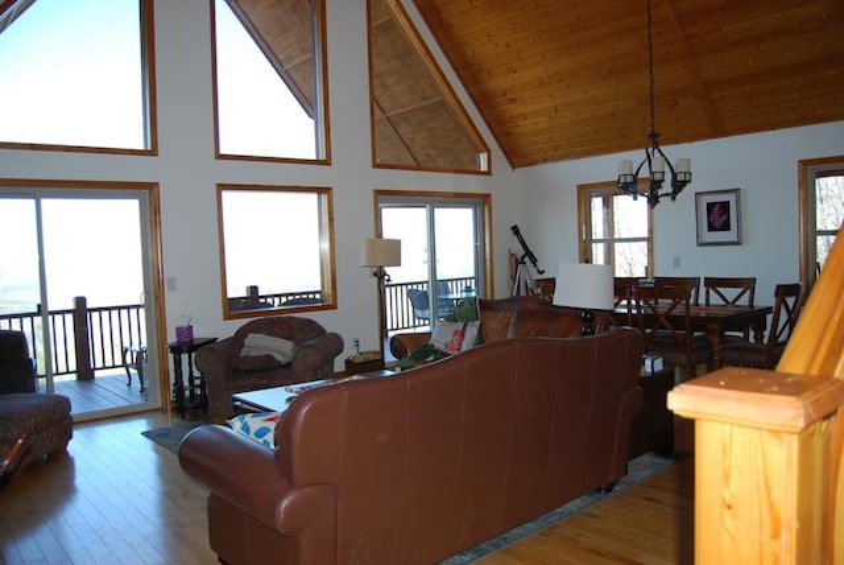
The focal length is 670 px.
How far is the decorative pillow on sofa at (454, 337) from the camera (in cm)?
534.8
